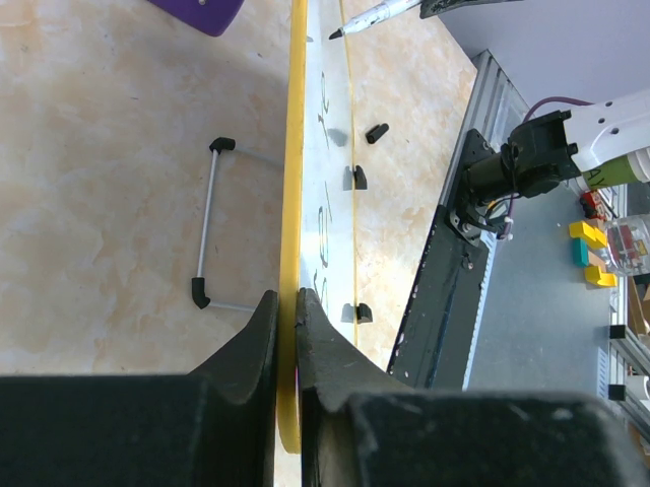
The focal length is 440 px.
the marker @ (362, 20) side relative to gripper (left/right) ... Right.
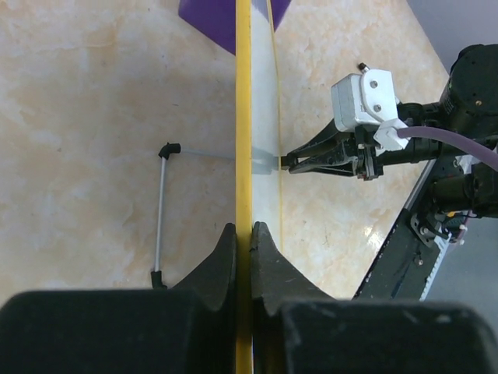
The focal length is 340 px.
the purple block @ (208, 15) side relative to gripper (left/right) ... Left.
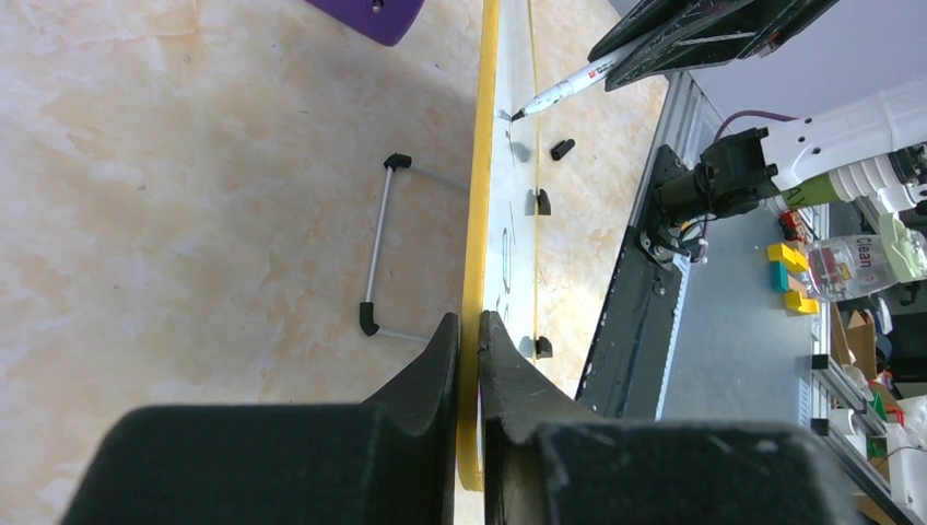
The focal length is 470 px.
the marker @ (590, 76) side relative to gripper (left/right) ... Right.
